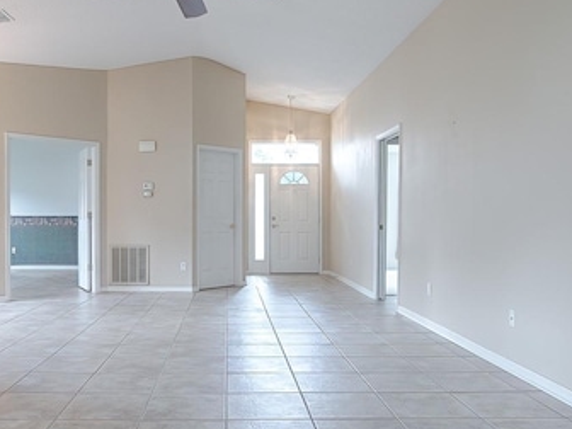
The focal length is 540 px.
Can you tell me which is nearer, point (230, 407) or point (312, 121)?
point (230, 407)

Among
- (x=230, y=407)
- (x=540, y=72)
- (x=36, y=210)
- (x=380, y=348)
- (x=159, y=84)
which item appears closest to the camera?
(x=230, y=407)

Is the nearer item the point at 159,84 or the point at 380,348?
the point at 380,348

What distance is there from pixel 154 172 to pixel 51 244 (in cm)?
381

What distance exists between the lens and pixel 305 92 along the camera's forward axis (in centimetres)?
845

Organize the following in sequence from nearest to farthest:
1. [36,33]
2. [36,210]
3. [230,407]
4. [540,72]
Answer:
[230,407]
[540,72]
[36,33]
[36,210]

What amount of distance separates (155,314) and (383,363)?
2.59 meters

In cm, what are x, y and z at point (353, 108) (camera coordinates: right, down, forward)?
(94, -153, 796)

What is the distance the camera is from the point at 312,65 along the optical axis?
22.7 feet

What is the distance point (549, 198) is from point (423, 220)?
1906 millimetres

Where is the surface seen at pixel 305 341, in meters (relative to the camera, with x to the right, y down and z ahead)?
(0.14, 1.02, 4.34)

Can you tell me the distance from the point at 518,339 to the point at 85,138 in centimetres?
548

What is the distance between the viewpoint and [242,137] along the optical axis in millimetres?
7810

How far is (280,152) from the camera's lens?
30.8 feet

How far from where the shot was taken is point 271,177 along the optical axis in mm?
9293

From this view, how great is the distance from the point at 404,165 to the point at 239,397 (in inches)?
133

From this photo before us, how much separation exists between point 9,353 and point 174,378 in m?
1.44

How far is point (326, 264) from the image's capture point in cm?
953

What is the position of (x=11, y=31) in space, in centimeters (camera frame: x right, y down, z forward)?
(-278, -184, 519)

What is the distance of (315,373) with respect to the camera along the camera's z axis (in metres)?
3.46

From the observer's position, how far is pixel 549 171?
10.6ft

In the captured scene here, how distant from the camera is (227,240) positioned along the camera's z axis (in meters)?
7.64
